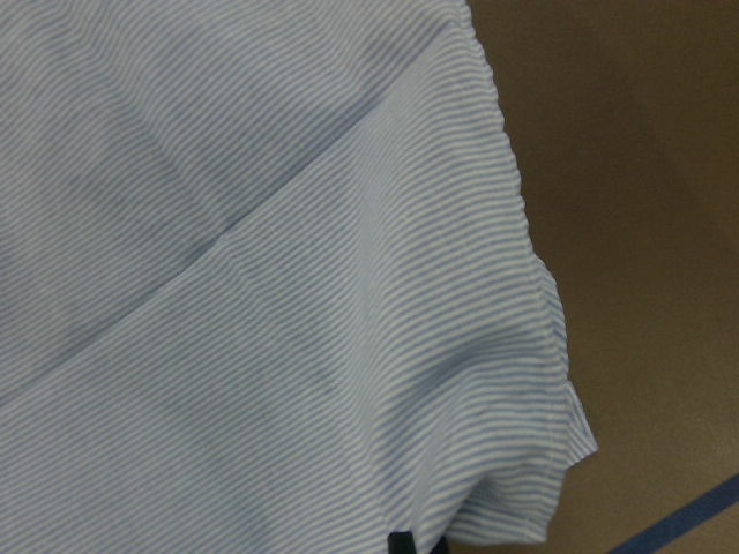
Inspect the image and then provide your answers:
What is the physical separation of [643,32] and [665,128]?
0.04 meters

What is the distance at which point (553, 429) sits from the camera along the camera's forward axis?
164 mm

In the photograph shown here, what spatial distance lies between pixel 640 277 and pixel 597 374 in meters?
0.04

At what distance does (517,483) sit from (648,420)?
7.6cm

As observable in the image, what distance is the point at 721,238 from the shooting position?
20.3 cm

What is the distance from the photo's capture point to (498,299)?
165mm

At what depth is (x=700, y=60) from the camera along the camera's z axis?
0.20m

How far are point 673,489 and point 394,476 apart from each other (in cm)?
12.1

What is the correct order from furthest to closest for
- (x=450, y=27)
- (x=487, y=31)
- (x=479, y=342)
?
(x=487, y=31) > (x=450, y=27) > (x=479, y=342)

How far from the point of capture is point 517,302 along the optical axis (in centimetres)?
16.5

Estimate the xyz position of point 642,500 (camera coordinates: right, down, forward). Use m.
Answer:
(0.107, 0.089, 0.211)

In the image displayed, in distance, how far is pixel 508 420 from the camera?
0.16m

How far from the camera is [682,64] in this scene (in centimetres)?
20.2

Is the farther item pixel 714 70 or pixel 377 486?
pixel 714 70

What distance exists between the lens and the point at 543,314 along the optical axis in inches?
6.56

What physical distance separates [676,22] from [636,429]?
0.16 metres

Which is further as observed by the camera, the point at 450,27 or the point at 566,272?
the point at 566,272

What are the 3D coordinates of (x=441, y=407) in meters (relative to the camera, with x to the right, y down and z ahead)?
(0.022, 0.042, 0.168)

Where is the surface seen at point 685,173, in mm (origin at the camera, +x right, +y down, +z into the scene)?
(120, -39, 203)

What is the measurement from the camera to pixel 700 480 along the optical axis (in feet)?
0.68

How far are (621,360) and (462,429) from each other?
86mm

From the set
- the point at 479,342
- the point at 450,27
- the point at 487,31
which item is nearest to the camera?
the point at 479,342

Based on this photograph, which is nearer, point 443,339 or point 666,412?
point 443,339
